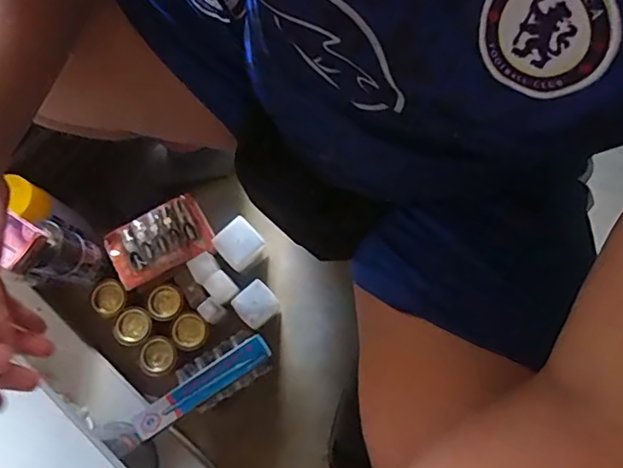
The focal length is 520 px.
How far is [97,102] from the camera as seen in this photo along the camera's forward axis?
46.3 centimetres

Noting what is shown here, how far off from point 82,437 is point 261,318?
299 millimetres

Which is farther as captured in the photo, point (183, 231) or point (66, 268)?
point (183, 231)

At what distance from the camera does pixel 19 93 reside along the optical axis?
0.340m

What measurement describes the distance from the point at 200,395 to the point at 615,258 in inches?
23.42

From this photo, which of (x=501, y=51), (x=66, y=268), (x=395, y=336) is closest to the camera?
(x=501, y=51)

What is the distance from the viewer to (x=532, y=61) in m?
0.223

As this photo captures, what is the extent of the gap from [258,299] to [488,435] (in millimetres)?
514

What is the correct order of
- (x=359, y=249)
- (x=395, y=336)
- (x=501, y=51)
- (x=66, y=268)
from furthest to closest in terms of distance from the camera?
(x=66, y=268)
(x=359, y=249)
(x=395, y=336)
(x=501, y=51)

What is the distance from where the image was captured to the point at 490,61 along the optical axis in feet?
0.776

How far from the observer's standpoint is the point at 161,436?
0.732 metres

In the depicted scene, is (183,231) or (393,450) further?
(183,231)

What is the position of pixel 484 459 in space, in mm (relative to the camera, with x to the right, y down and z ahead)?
(91, 119, 274)

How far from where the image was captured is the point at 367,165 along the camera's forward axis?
406 mm

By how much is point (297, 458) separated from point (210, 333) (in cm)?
22.2

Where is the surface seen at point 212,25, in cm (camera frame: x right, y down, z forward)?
(-8.9, -18.6, 46.5)

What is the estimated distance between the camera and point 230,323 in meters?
0.780

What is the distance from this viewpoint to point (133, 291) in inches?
30.75

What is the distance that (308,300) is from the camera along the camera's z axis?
2.702 ft

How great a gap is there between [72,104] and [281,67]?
7.75 inches

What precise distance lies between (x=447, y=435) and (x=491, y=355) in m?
0.060

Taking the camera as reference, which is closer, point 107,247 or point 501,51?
point 501,51

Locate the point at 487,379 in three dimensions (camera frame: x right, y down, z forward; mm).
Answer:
(106, 88, 314)
